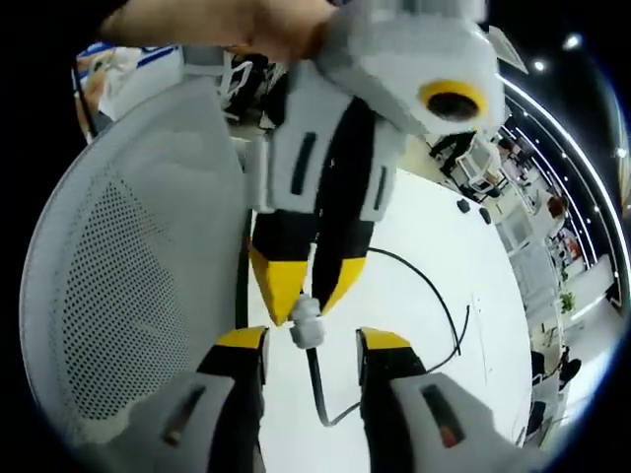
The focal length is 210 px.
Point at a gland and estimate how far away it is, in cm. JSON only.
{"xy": [306, 322], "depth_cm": 10.5}
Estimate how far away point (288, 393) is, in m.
0.214
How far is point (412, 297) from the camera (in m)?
0.364
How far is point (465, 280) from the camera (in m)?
0.453
